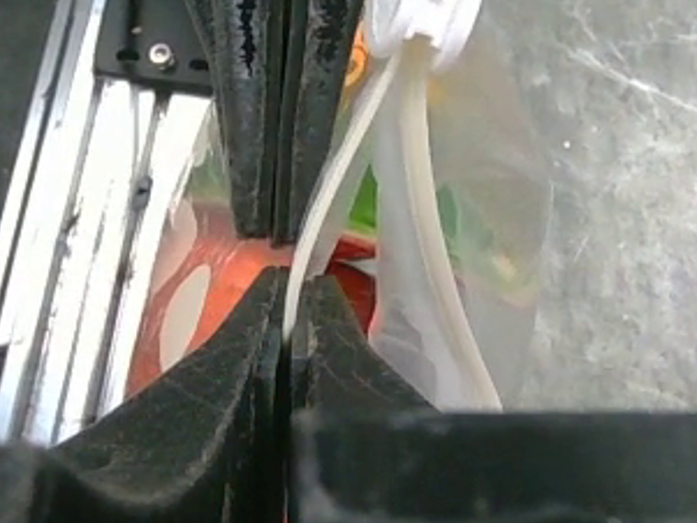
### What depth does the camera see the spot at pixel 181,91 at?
It's about 42.8 centimeters away.

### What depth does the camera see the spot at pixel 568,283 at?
It's about 41.0 centimeters away.

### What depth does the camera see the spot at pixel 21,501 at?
It's about 3.3 centimeters away.

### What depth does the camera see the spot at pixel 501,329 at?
It's about 39.9 centimeters away.

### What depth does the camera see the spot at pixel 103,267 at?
It's about 40.9 centimeters away.

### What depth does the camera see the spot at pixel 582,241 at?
It's about 41.5 centimeters away.

